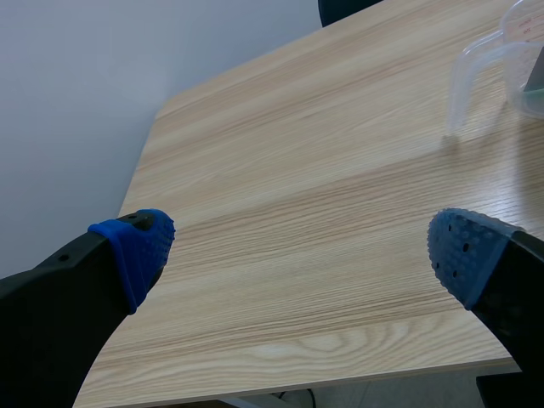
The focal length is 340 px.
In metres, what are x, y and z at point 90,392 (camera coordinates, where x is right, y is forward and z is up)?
(-0.186, 0.335, -0.184)

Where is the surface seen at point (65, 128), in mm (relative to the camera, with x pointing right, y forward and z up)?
(-372, 590, 146)

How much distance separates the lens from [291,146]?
0.43 meters

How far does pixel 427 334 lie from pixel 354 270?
0.252 feet

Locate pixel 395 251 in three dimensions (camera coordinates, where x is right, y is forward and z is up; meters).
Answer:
(0.104, 0.287, -0.035)

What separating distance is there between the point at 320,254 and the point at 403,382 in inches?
27.91

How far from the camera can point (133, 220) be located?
0.09 m

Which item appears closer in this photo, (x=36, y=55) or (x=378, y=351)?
(x=378, y=351)

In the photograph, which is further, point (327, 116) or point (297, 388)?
point (327, 116)

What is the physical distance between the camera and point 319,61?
0.53 metres

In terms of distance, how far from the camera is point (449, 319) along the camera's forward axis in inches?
9.41

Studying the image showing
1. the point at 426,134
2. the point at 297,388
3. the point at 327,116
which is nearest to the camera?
the point at 297,388

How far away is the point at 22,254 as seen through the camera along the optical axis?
0.58 m

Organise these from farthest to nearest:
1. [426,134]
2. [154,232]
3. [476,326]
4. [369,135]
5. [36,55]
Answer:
[36,55], [369,135], [426,134], [476,326], [154,232]

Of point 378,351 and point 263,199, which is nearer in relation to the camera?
point 378,351

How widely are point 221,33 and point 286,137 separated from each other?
0.48 metres

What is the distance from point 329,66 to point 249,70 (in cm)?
17.5

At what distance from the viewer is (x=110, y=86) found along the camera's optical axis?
630 millimetres

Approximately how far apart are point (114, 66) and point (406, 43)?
1.696ft

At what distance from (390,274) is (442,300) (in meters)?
0.04

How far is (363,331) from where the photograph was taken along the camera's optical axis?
0.849ft

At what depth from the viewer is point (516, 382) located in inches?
14.97

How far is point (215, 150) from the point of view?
505 millimetres
